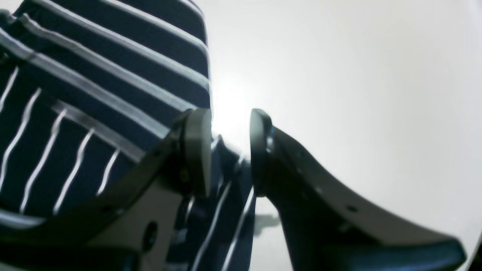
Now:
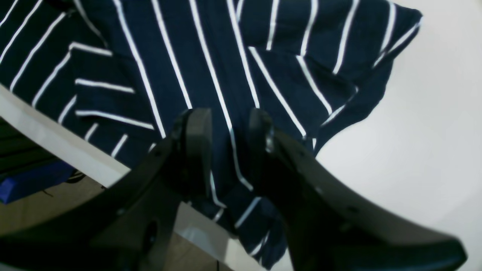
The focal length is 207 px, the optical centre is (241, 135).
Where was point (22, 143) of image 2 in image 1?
out of view
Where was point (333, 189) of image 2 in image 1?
on the gripper
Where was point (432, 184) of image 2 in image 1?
out of view
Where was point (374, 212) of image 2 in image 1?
on the gripper
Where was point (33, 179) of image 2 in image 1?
out of view
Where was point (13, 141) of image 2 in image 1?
out of view
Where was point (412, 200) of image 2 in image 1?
out of view
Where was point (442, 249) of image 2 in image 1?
on the gripper
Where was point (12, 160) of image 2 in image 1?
out of view
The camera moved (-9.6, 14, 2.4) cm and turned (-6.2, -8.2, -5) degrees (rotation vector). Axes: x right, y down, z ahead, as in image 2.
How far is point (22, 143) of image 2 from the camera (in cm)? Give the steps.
Match in image 1: out of view, so can't triangulate
Depth ≈ 26.7 cm
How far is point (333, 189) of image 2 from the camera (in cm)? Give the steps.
Match in image 1: it moves with the camera, so can't triangulate
Depth ≈ 6.2 cm
